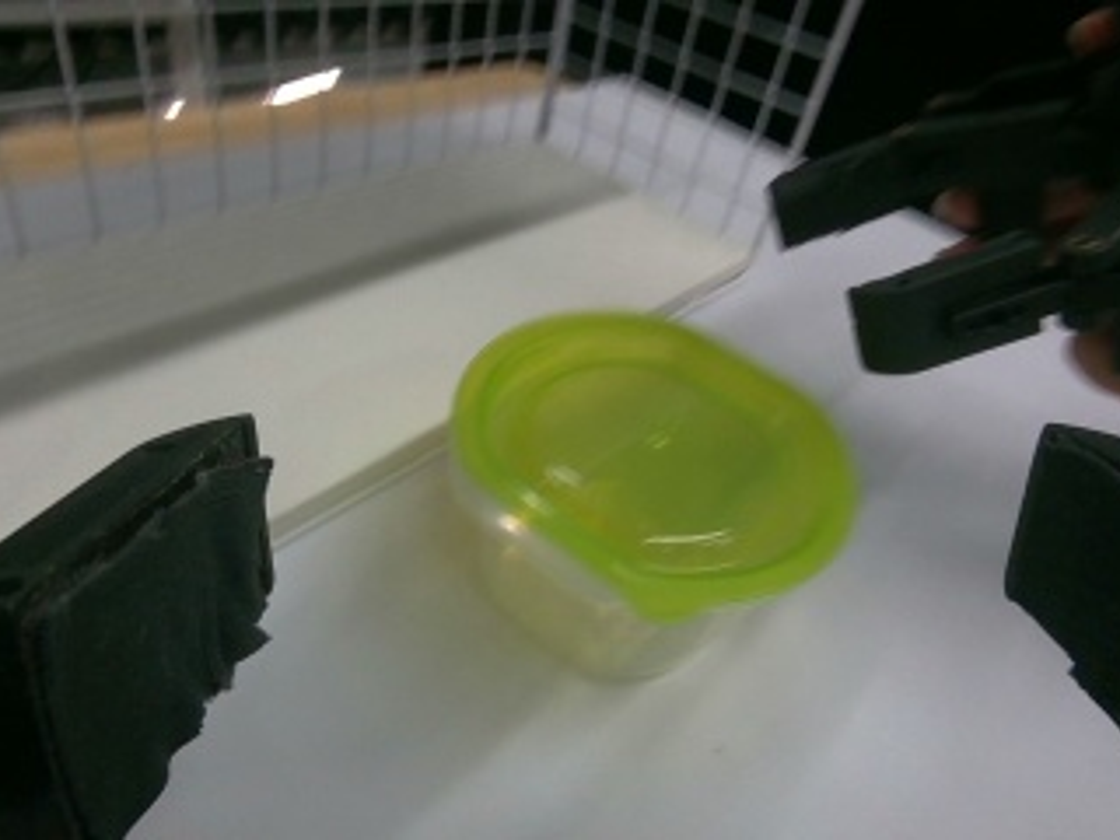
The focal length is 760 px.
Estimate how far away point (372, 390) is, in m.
0.258
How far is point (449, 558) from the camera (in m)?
0.230
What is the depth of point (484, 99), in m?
0.535
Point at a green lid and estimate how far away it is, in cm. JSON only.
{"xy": [635, 442], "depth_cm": 20.1}
